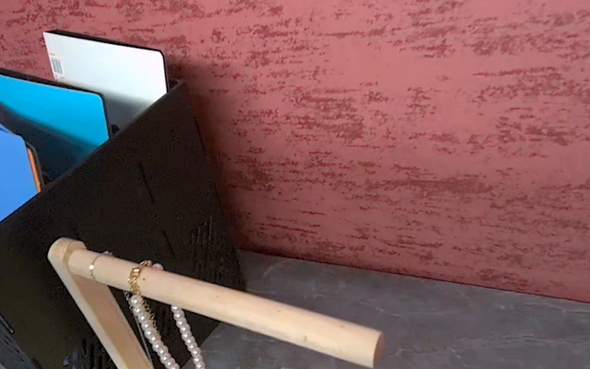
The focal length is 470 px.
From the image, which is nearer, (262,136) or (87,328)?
(87,328)

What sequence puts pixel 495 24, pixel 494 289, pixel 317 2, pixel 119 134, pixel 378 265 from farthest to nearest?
pixel 378 265
pixel 494 289
pixel 317 2
pixel 495 24
pixel 119 134

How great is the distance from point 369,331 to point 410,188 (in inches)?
12.78

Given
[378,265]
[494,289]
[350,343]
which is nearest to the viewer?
[350,343]

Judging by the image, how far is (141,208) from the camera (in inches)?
16.77

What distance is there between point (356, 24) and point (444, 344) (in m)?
0.314

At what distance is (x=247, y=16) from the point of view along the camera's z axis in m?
0.494

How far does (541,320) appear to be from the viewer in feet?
1.679

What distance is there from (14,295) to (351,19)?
362mm

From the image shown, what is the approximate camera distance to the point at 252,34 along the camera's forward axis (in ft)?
1.649

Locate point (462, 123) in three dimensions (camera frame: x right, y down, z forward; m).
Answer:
(0.153, -0.048, 0.475)

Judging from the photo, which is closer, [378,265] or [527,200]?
[527,200]

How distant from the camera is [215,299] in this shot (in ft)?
0.857

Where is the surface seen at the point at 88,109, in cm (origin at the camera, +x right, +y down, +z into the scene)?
(-18.0, -5.9, 40.0)

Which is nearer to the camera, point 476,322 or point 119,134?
point 119,134

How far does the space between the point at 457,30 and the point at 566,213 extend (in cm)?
20.0

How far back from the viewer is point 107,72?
498 millimetres

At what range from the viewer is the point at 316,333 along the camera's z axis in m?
0.234

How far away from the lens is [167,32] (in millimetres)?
540

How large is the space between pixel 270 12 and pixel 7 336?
371 mm

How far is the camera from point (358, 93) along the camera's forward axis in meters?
0.496

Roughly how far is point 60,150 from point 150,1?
185 mm

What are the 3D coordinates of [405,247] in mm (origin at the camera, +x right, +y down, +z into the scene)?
(131, 76, 583)
